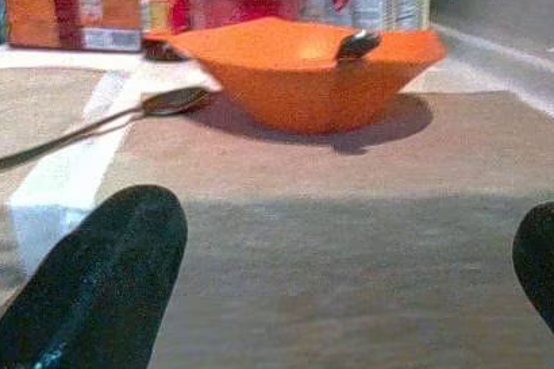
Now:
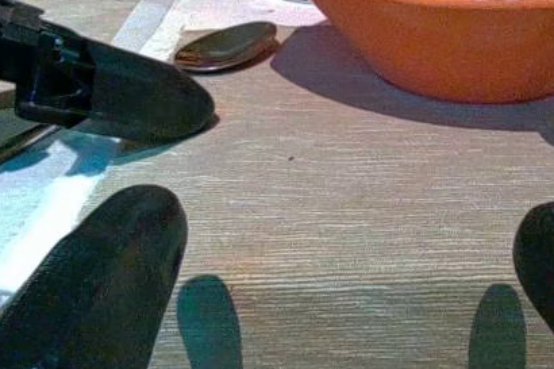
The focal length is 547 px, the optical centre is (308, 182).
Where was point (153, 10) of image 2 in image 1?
[115, 79]
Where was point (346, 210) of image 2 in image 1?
[251, 174]
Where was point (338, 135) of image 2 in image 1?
[248, 145]
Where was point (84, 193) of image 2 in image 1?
[99, 168]
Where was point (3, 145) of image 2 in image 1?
[39, 148]
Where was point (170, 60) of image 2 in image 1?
[136, 108]
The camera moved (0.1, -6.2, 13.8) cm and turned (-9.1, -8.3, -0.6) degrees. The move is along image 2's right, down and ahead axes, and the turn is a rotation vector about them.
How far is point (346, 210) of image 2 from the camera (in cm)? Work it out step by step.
Same point in image 1: (251, 174)
Lens distortion: small
Without the rotation = (251, 174) rotated by (9.1, 8.3, 0.6) degrees = (331, 86)
Parallax in y = 86 - 210 = -124 px
Pixels from centre = 86 - 182 = -96 px
Depth = (focal length · move down - pixels from centre · move ahead) / parallax = (547 · (-6.2) - (-96) · 13.8) / (-124) = (-3391.4 - (-1324.8)) / (-124) = -2066.6 / (-124) = 16.7 cm
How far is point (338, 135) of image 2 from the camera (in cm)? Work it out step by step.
Same point in image 1: (248, 145)
Lens distortion: small
Without the rotation = (248, 145) rotated by (9.1, 8.3, 0.6) degrees = (328, 56)
Parallax in y = 56 - 135 = -79 px
Pixels from centre = 56 - 182 = -126 px
Depth = (focal length · move down - pixels from centre · move ahead) / parallax = (547 · (-6.2) - (-126) · 13.8) / (-79) = (-3391.4 - (-1738.8)) / (-79) = -1652.6 / (-79) = 20.9 cm
